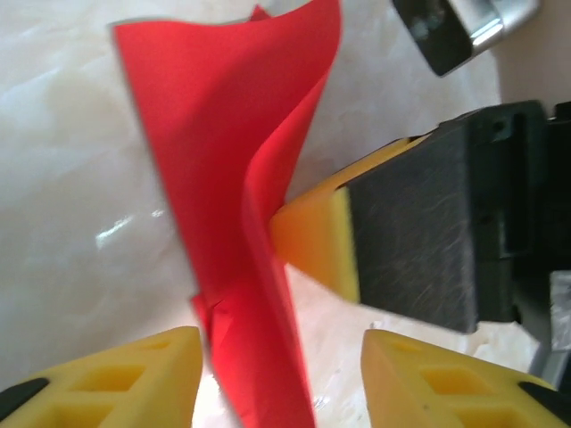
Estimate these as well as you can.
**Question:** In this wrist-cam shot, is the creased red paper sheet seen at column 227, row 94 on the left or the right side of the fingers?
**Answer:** Pretty sure it's left.

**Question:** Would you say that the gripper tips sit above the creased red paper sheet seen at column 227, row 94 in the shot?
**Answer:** No.

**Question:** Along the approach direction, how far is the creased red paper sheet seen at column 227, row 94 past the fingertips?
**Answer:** 3 in along the approach axis.

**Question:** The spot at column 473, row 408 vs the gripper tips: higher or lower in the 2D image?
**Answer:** The spot at column 473, row 408 is lower in the 2D image.

